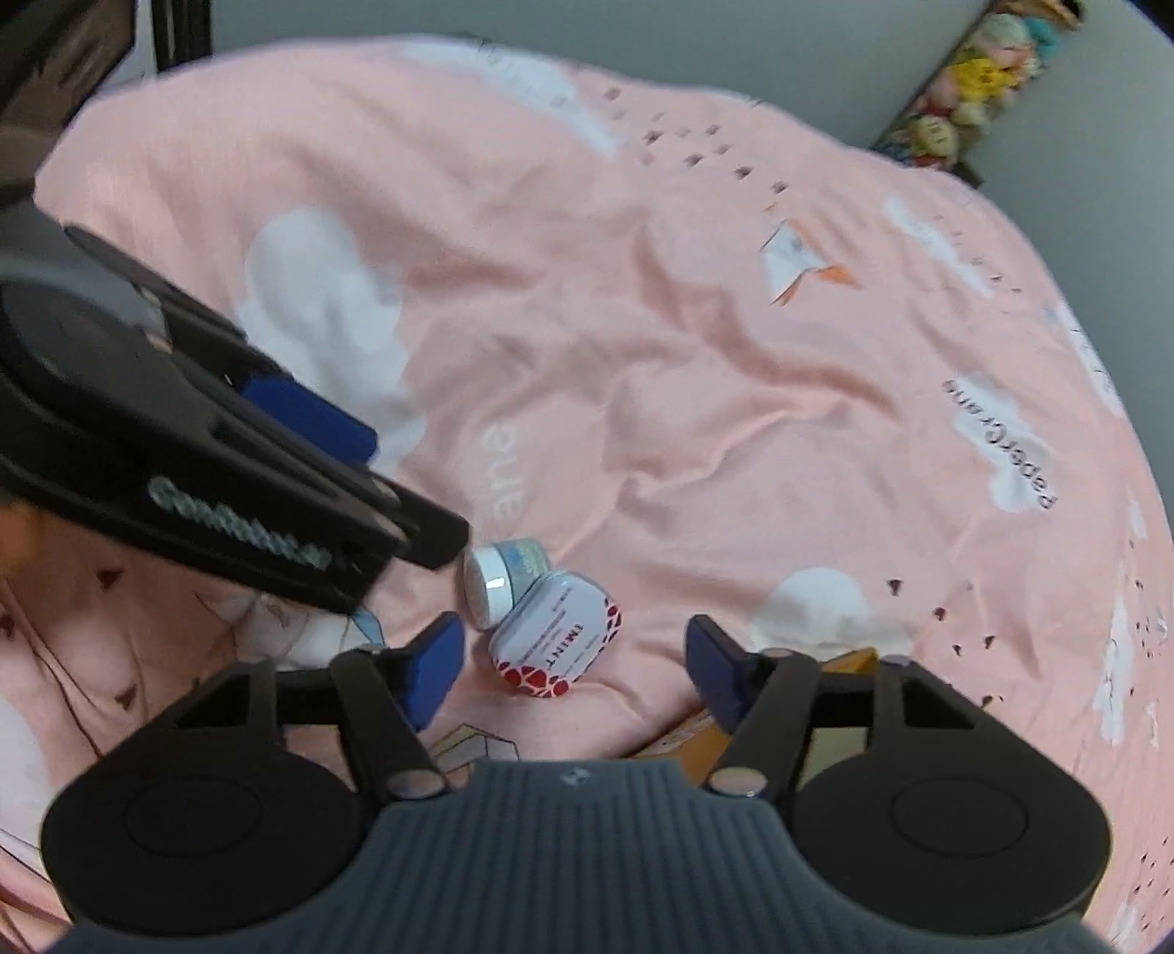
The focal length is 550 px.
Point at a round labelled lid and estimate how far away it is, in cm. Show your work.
Position in the image: (486, 577)
Endpoints: (477, 547), (497, 624)
Span in pixels = √((497 − 477)² + (624 − 547)²) = 80 px
Real span ≈ 3.8 cm
Distance = focal length × real span ÷ span in pixels = 550 × 3.8 ÷ 80 = 26.1 cm
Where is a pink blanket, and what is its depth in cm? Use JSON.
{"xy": [772, 382], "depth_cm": 34.7}
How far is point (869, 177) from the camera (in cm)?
54.7
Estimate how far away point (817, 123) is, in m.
1.421
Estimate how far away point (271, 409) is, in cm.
16.0
